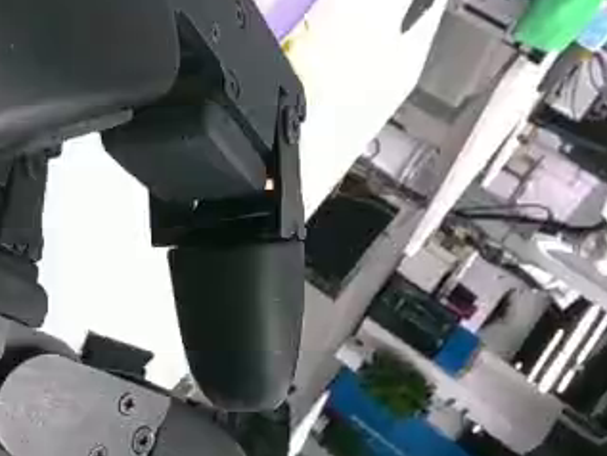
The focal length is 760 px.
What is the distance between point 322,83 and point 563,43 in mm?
558

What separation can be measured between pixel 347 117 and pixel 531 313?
513.1cm

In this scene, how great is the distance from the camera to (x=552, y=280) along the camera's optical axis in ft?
7.795

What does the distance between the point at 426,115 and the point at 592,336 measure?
14.607 ft

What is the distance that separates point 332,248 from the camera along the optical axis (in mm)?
2701

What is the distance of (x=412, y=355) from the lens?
5461 mm

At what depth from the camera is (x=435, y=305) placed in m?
5.461

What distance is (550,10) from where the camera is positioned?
3.171ft

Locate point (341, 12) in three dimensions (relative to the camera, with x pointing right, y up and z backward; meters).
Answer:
(0.024, 0.142, -0.522)

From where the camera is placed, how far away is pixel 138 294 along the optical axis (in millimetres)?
494

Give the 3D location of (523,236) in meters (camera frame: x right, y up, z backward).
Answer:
(0.649, -0.031, -2.377)

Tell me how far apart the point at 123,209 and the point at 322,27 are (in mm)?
195

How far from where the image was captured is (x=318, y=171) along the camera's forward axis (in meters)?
0.723

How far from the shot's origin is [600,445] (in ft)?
16.190

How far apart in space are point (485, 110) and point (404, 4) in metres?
0.606

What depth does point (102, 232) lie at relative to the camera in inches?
15.48

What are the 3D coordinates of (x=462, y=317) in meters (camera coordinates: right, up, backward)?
(1.102, -0.639, -5.501)
